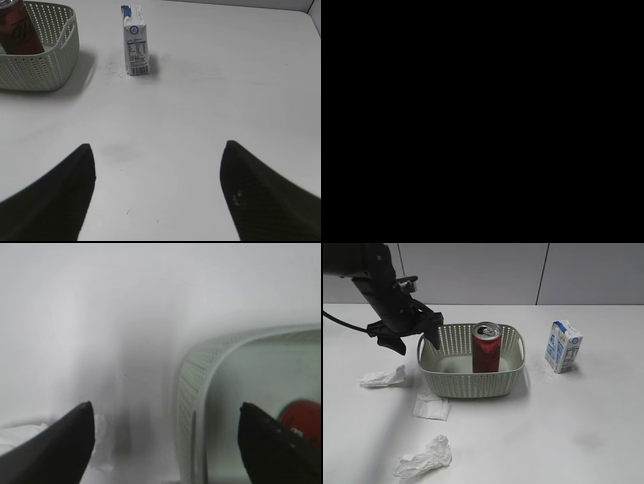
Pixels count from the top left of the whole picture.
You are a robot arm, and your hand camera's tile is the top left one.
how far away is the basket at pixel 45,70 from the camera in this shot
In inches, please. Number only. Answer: 16.0
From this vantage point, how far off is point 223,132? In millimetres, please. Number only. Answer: 398
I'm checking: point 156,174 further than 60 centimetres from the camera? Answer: no
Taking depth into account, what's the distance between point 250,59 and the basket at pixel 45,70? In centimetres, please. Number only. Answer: 39.7
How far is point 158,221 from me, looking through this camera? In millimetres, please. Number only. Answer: 308
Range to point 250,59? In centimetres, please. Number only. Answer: 52.0
